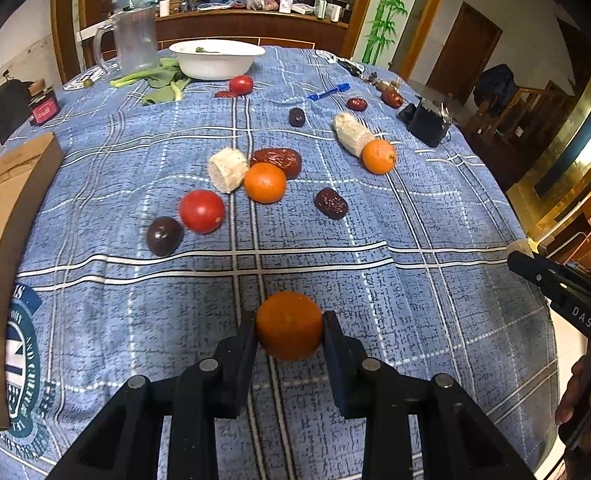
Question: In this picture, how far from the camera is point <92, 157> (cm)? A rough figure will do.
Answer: 19

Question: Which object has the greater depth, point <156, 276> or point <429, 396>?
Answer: point <156, 276>

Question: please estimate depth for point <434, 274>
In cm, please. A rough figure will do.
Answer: 18

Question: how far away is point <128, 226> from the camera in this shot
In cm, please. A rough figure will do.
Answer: 15

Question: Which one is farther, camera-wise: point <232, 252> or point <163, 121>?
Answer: point <163, 121>

